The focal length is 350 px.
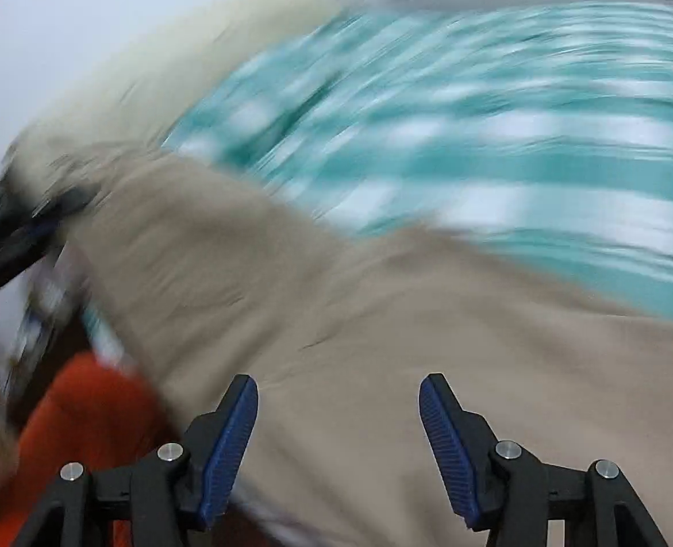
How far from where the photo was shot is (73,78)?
0.744m

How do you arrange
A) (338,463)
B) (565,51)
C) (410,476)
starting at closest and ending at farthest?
(410,476) < (338,463) < (565,51)

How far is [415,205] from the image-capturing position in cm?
38.6

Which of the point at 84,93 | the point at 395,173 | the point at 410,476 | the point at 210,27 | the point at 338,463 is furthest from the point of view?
the point at 210,27

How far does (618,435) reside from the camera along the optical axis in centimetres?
12.4

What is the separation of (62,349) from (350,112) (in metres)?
0.957

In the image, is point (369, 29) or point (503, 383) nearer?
point (503, 383)

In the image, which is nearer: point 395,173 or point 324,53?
point 395,173

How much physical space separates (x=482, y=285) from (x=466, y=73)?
61.2cm

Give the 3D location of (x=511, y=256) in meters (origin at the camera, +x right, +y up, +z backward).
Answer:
(0.142, 0.015, -0.264)

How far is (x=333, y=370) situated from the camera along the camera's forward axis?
9.64 inches

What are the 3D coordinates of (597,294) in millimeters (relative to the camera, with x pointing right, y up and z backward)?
(184, -12, -199)

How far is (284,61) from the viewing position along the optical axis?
85.4 cm

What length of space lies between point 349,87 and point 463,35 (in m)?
0.491

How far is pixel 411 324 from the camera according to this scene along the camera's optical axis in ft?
0.815

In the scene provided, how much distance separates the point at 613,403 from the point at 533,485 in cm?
13.6

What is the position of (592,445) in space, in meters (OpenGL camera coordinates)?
(0.130, -0.085, -0.128)

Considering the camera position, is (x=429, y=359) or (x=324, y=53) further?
(x=324, y=53)

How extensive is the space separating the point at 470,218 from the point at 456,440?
0.289 metres

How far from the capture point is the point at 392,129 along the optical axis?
557 mm

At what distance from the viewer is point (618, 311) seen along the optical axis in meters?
0.183

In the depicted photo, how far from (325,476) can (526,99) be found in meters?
0.550

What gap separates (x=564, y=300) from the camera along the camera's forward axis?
208mm
